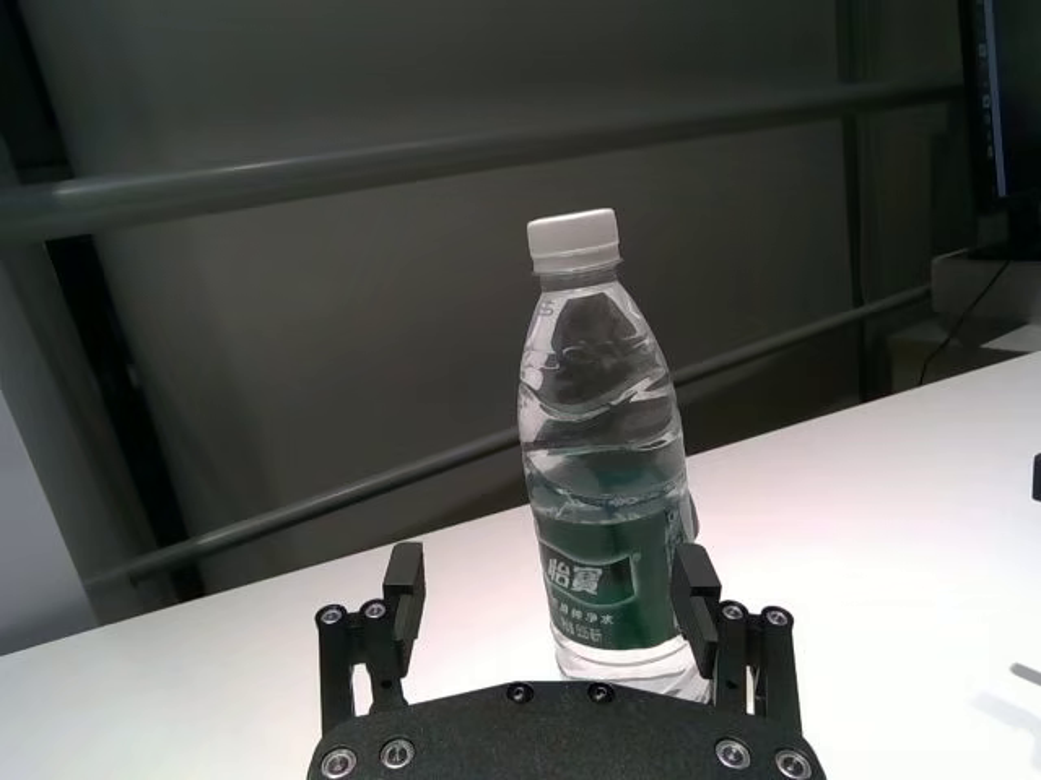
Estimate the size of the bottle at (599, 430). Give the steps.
Actual size: about 16.9 cm
Endpoints: (565, 217), (639, 676)
Size in the image = sqrt((639 - 565)^2 + (676 - 217)^2) = 465 px
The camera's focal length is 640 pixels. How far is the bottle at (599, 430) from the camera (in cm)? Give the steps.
Depth = focal length * actual size / size in the image = 640 * 16.9 / 465 = 23.3 cm
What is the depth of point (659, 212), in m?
0.995
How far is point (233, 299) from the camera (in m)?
0.762
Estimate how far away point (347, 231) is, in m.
0.804
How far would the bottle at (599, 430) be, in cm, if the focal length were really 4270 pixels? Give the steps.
Depth = focal length * actual size / size in the image = 4270 * 16.9 / 465 = 155.2 cm
